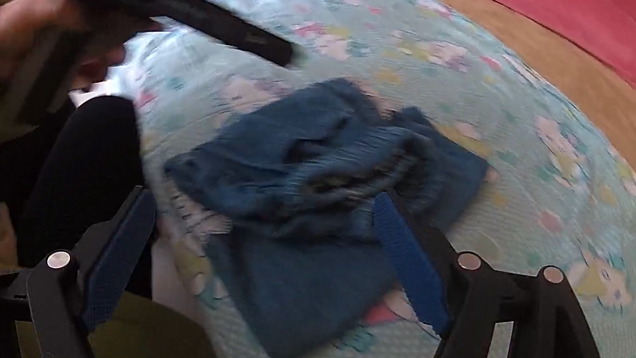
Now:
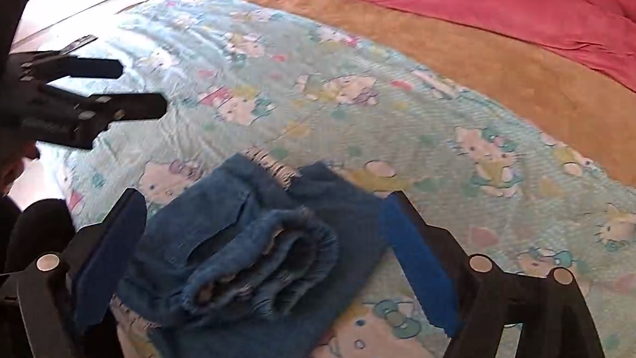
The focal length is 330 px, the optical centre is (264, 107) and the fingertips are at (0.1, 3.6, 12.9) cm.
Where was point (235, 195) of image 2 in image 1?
[335, 110]
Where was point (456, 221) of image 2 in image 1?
[529, 199]
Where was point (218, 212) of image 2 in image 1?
[315, 125]
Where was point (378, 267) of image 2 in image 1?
[462, 217]
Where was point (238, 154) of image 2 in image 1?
[338, 78]
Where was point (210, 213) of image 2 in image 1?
[305, 125]
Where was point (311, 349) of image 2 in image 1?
[385, 292]
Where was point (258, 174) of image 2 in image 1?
[359, 98]
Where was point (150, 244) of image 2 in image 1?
[236, 143]
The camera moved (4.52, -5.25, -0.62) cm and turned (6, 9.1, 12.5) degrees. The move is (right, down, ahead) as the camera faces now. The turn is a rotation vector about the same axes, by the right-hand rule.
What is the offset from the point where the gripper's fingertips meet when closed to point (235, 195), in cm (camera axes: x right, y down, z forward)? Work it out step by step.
In image 1: (335, 110)
Lens distortion: small
With the camera's turn undone = (335, 110) rotated by (-6, -9.1, -12.5) degrees = (285, 135)
Shift in y = 135 − 195 = -60 px
Pixels from centre = 135 − 107 = 28 px
Depth = (focal length × move down − pixels from centre × move ahead) ÷ shift = (330 × (-5.25) − 28 × (-0.62)) ÷ (-60) = (-1732.5 − (-17.36)) ÷ (-60) = -1715.14 ÷ (-60) = 28.6 cm
Right of the camera ≈ -2.6 cm
Down from the camera ≈ 7.8 cm
From the fingertips = (right, down, depth) − fingertips = (-2.6, 7.8, 28.6) − (0.1, 3.6, 12.9) = (-2.7, 4.2, 15.7) cm
Between the fingers? no
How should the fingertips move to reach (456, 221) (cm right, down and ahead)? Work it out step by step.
In image 1: (529, 199)
Lens distortion: too large to triangulate
Depth by eye ≈ 27.2 cm
Right of the camera ≈ 19.0 cm
Down from the camera ≈ 11.3 cm
From the fingertips = (right, down, depth) − fingertips = (19.0, 11.3, 27.2) − (0.1, 3.6, 12.9) = (18.9, 7.7, 14.3) cm
Between the fingers? no
